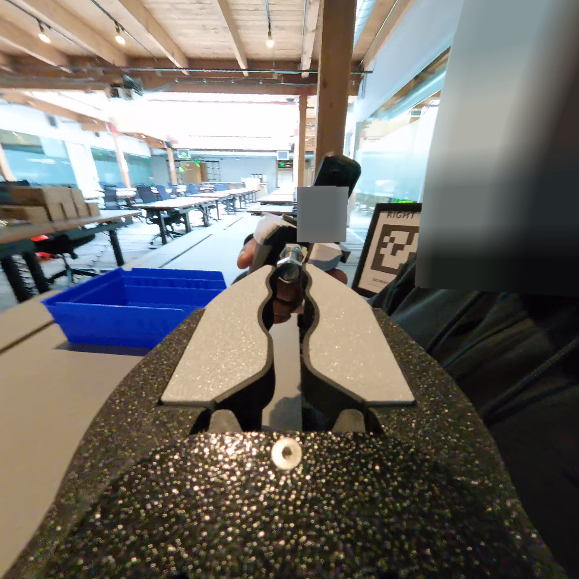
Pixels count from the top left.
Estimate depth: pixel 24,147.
485.3 cm.
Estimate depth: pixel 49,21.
343.8 cm.
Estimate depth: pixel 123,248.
413.6 cm.
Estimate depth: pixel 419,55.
283.9 cm.
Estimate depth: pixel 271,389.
7.8 cm.
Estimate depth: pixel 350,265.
356.4 cm.
